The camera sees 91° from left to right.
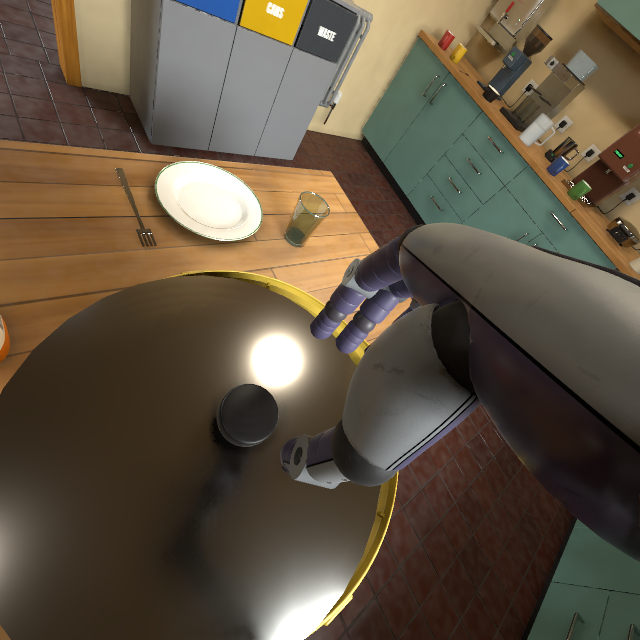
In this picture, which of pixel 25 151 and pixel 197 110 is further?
pixel 197 110

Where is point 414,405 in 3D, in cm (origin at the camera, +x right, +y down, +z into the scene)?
(2.4, 2.2, 8.2)

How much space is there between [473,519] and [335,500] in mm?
1740

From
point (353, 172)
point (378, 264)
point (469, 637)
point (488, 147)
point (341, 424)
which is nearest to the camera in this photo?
point (341, 424)

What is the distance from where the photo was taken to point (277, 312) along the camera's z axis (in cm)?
28.9

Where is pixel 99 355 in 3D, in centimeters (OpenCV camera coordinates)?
(-14.2, 2.3, 20.3)

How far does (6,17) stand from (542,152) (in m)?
3.306

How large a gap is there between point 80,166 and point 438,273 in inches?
28.72

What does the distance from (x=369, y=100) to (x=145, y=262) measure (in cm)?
284.6

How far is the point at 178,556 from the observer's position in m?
0.171

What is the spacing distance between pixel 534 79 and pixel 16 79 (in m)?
3.227

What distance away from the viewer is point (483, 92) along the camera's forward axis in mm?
2174

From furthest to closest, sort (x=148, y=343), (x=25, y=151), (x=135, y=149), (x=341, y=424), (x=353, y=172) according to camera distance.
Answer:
(x=353, y=172), (x=135, y=149), (x=25, y=151), (x=148, y=343), (x=341, y=424)

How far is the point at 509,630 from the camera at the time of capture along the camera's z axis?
136.3 centimetres

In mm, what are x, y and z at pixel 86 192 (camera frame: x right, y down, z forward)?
(-414, -226, 558)

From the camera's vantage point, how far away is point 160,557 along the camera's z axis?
0.167 m

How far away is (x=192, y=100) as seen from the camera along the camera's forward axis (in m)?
1.615

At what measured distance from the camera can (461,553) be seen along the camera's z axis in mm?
1430

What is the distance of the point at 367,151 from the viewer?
2.976m

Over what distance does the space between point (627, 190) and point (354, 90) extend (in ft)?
6.777

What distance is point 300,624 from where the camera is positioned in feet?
0.626

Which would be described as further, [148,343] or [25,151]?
[25,151]

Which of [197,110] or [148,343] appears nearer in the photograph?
[148,343]
